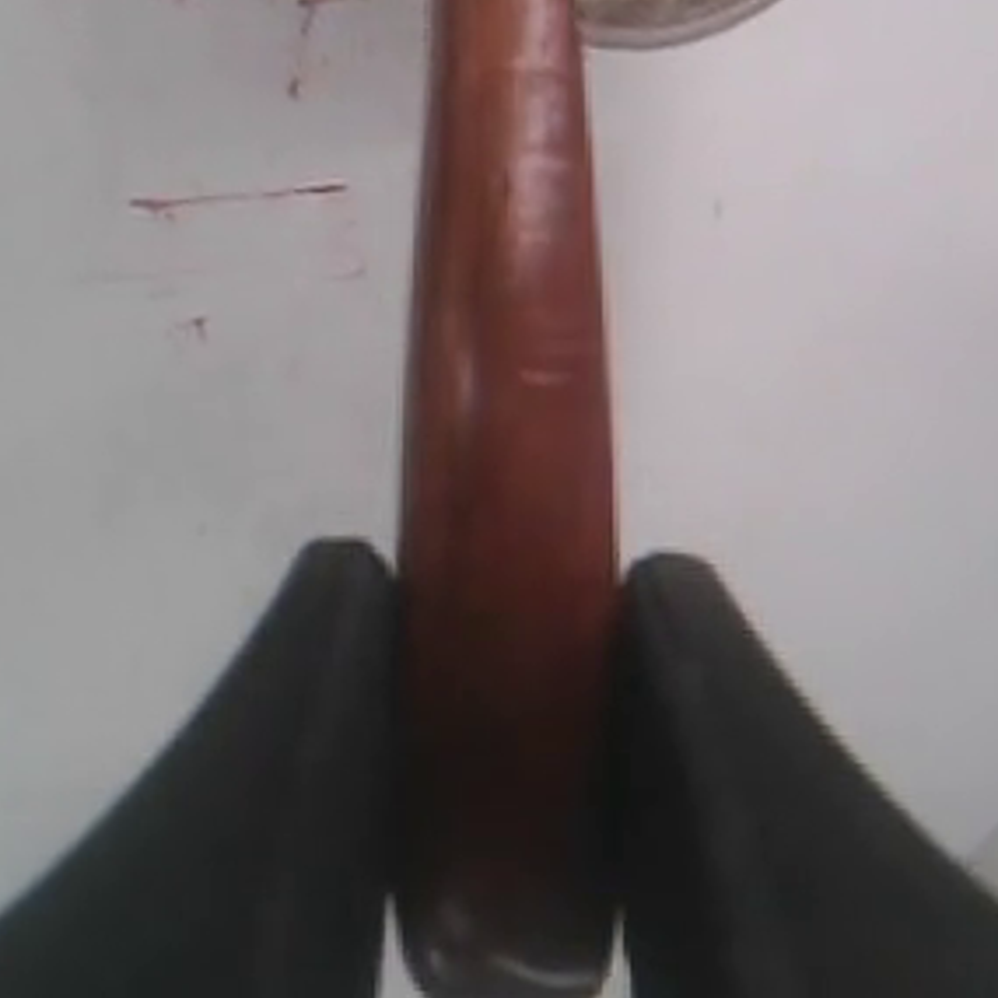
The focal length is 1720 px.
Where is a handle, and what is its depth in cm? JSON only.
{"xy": [506, 474], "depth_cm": 11.1}
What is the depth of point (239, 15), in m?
0.284
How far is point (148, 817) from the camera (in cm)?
8.8
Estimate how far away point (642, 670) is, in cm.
11.0
